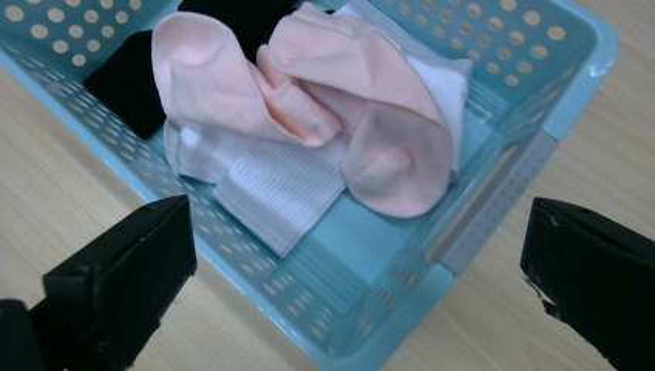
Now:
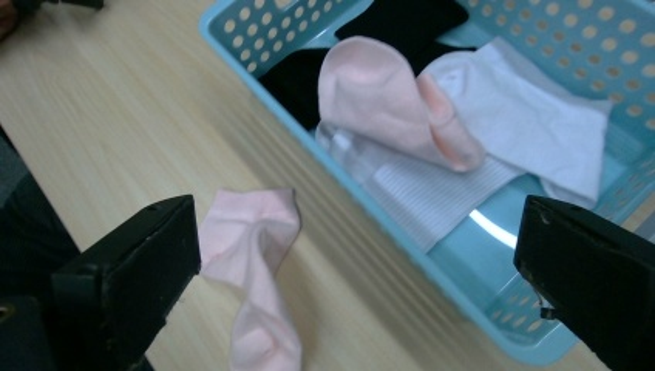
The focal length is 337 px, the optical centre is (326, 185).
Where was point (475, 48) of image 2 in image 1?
[332, 11]
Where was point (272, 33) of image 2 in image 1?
[91, 16]
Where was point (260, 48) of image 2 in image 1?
[81, 36]
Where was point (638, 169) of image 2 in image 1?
[499, 130]
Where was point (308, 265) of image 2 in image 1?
hidden
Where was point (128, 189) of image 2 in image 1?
out of view
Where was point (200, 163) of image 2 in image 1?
[38, 179]
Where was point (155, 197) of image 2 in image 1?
out of view
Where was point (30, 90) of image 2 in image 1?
out of view
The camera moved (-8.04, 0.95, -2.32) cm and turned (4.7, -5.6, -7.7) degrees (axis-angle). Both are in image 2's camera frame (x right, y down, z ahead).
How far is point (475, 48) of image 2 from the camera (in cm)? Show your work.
Same point in image 1: (332, 11)
Lens distortion: small
With the camera's turn undone = (332, 11) rotated by (-4.7, 5.6, 7.7) degrees = (385, 48)
Shift in x = 385 − 475 = -90 px
Pixels from centre = 385 − 326 = 59 px
Depth = (focal length × move right − pixels from centre × move ahead) / shift = (337 × (-8.04) − 59 × (-2.32)) / (-90) = (-2709.48 − (-136.88)) / (-90) = -2572.6 / (-90) = 28.6 cm
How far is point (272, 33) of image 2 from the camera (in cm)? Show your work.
Same point in image 1: (91, 16)
Lens distortion: small
With the camera's turn undone = (91, 16) rotated by (-4.7, 5.6, 7.7) degrees = (165, 33)
Shift in x = 165 − 272 = -107 px
Pixels from centre = 165 − 326 = -161 px
Depth = (focal length × move right − pixels from centre × move ahead) / shift = (337 × (-8.04) − (-161) × (-2.32)) / (-107) = (-2709.48 − 373.52) / (-107) = -3083 / (-107) = 28.8 cm
